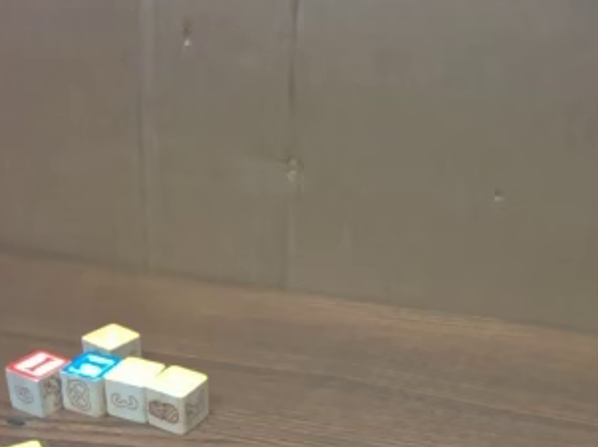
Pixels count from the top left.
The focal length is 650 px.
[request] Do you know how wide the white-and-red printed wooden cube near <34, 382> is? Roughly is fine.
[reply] about 0.03 meters
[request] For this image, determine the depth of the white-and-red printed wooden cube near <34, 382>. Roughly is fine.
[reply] about 0.42 meters
